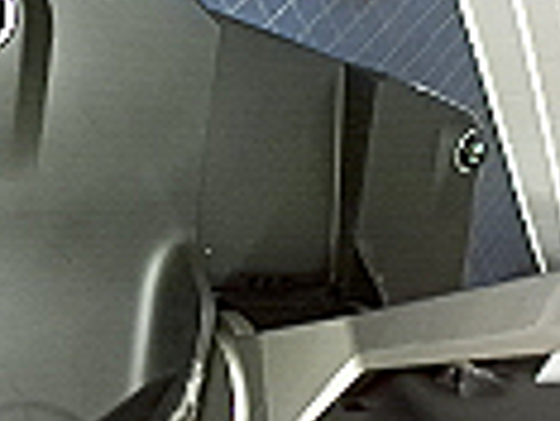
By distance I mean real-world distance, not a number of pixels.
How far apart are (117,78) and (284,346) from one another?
22.3 cm

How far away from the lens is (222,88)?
403mm

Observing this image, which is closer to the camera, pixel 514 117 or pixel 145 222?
pixel 145 222

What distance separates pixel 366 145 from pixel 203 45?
214 mm

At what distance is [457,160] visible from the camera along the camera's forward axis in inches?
22.22

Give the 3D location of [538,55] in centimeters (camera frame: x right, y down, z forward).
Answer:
(52.7, -31.8, 90.4)

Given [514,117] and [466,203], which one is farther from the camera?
[514,117]

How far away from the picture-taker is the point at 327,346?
26.2cm

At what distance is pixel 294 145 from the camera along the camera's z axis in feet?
1.497

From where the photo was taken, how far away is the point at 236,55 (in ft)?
1.365

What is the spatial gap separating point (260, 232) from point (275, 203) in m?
0.033

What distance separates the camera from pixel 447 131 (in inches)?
21.69

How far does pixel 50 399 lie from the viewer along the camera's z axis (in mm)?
294

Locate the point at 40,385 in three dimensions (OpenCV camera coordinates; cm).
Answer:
(-16.9, 12.3, 29.0)

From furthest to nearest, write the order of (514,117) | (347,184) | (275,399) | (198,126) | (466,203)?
(514,117) → (466,203) → (347,184) → (198,126) → (275,399)

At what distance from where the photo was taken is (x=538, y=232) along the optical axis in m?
1.331

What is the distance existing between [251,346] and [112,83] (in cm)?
21.4

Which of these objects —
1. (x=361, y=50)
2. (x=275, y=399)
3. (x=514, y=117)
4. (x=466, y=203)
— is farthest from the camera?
(x=514, y=117)

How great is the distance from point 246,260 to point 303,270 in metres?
0.078

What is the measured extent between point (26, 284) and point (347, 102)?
1.217 ft

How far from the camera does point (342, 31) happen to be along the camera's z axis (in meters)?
0.760

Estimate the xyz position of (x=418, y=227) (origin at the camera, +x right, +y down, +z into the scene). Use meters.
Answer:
(0.175, 0.021, 0.552)
